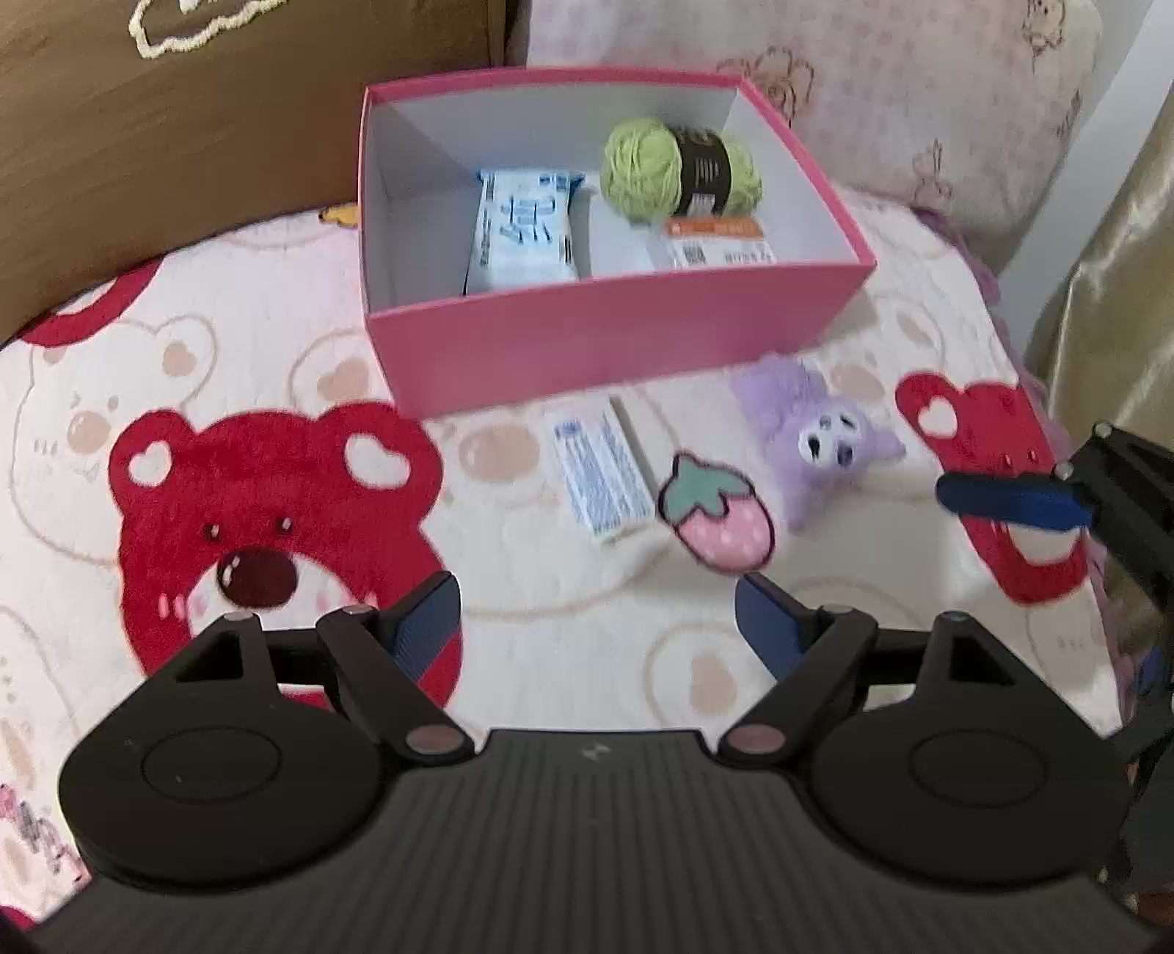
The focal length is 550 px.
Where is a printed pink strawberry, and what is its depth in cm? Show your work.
Position in the image: (715, 511)
Endpoints: (659, 491), (773, 541)
Size in the image = √((773 − 659)² + (541 − 491)²) = 124 px
Actual size ≈ 7.7 cm
Distance = focal length × actual size ÷ size in the image = 550 × 7.7 ÷ 124 = 34.2 cm
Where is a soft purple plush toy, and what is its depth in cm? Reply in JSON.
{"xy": [817, 439], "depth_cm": 31.5}
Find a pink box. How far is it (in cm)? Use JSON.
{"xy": [450, 352], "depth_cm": 25.7}
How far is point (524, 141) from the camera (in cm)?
36.2
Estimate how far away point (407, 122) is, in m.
0.31
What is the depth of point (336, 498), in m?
0.29
